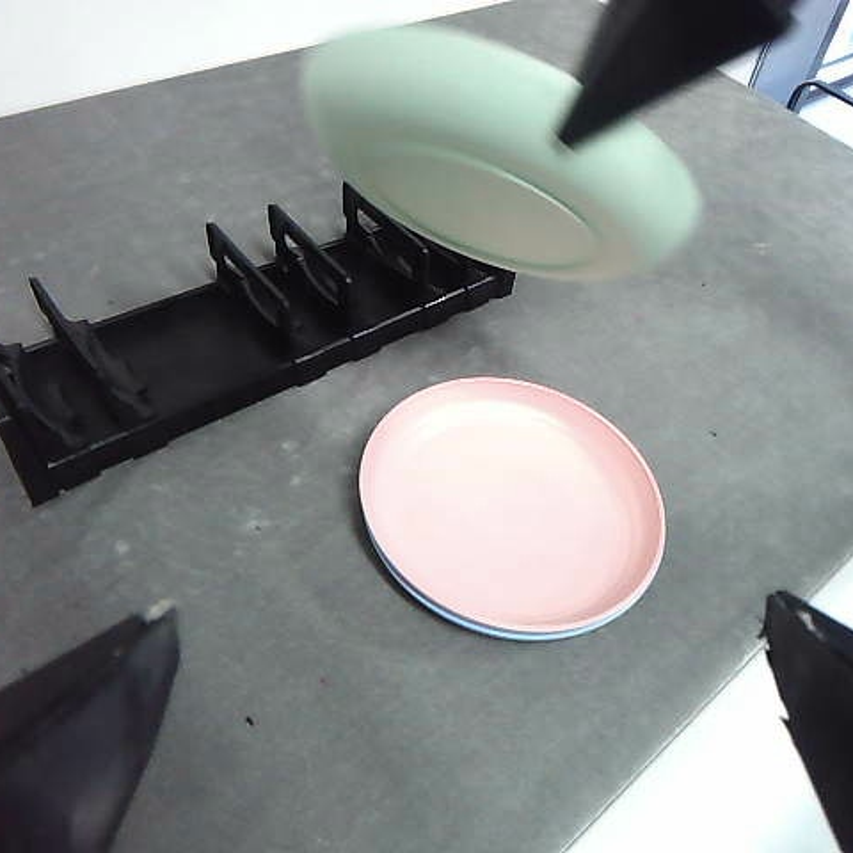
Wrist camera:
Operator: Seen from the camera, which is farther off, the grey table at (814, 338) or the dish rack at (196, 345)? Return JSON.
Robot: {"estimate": "grey table"}
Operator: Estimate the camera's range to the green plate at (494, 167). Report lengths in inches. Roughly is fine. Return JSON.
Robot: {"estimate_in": 14}
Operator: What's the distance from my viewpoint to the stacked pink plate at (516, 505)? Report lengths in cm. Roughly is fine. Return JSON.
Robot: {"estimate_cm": 55}
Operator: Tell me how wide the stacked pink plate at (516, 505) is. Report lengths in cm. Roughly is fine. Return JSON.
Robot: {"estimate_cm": 20}
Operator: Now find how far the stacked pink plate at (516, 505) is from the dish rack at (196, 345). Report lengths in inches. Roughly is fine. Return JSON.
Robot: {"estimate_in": 11}
